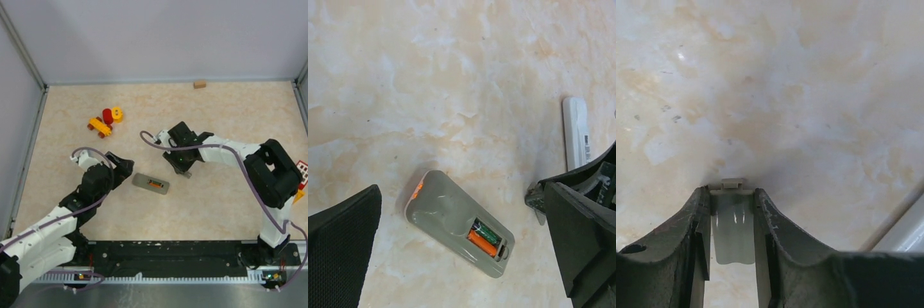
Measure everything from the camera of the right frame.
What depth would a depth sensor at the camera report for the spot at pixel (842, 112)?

13.9cm

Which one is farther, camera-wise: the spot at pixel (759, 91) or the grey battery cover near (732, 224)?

the grey battery cover near (732, 224)

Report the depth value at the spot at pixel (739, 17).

11.7cm

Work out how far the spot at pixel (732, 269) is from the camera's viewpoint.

17.2cm

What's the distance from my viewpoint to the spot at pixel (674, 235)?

8.2cm

